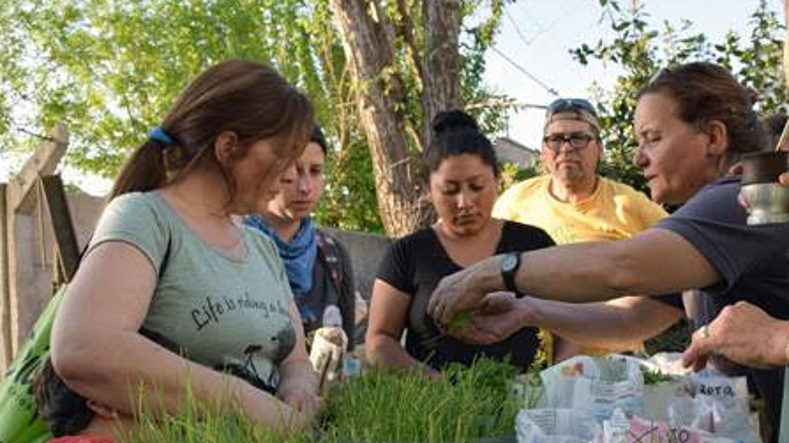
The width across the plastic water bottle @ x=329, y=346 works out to 0.07 m.
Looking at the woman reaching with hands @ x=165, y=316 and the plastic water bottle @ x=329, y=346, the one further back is the plastic water bottle.
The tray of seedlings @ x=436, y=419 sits 2.08 m from the camera.
